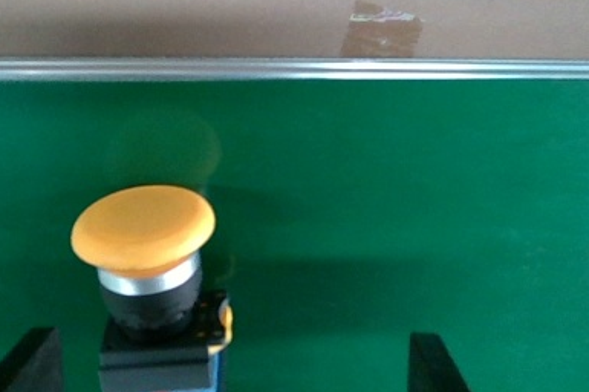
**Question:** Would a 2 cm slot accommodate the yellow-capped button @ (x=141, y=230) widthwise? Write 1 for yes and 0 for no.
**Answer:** 0

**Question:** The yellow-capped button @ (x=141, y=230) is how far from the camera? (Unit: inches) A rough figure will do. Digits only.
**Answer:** 6

